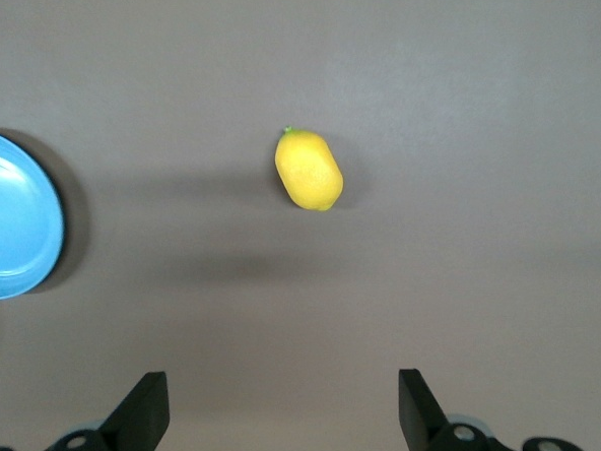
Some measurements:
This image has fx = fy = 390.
Q: Looking at this photo, what's the depth of the spot at (413,111)? Answer in a sentence.
A: The camera is 416 mm from the spot at (413,111).
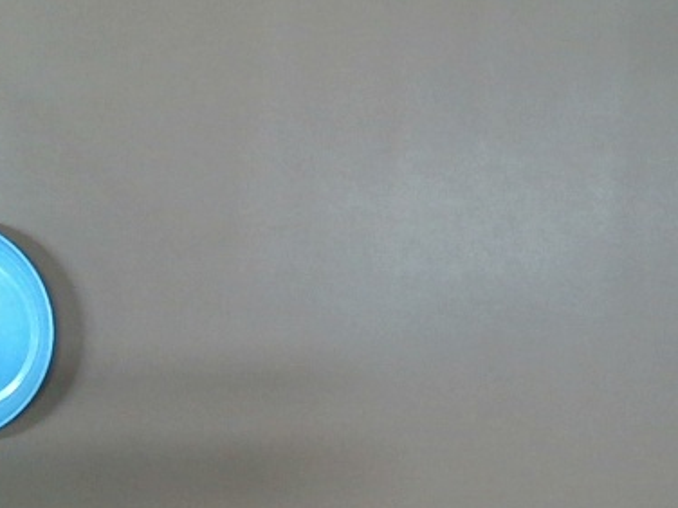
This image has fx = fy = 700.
Q: Looking at this photo, what's the depth of the spot at (157,233)? Answer in a sentence.
A: The camera is 635 mm from the spot at (157,233).
